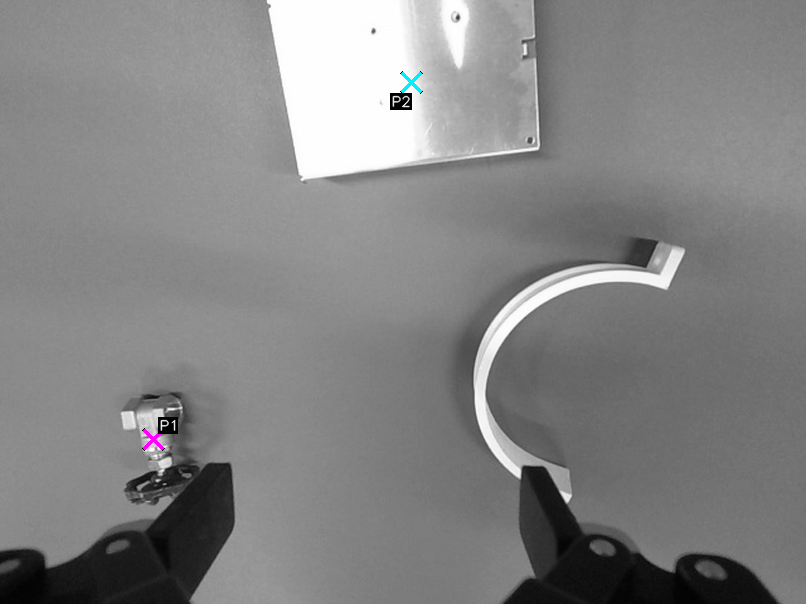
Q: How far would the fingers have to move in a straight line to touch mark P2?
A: 19.7 centimeters.
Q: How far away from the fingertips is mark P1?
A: 25.9 centimeters.
